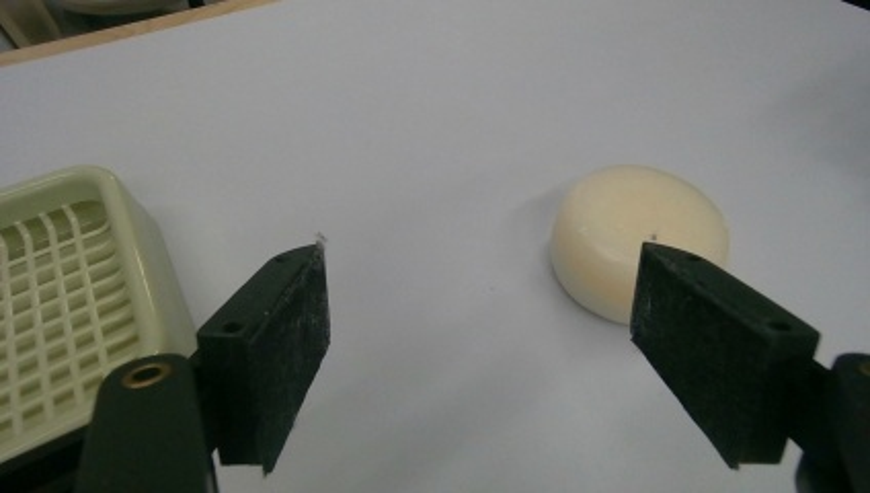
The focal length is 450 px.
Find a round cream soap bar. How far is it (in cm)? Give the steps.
Position in the image: (628, 206)
Endpoints: (558, 278), (701, 193)
Apparent size = √((701 − 558)² + (278 − 193)²) = 166 px
True size ≈ 6.8 cm
Distance from the camera = focal length × true size ÷ apparent size = 450 × 6.8 ÷ 166 = 18.4 cm
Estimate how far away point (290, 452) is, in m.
0.152
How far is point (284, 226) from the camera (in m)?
0.213
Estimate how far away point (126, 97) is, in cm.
27.4
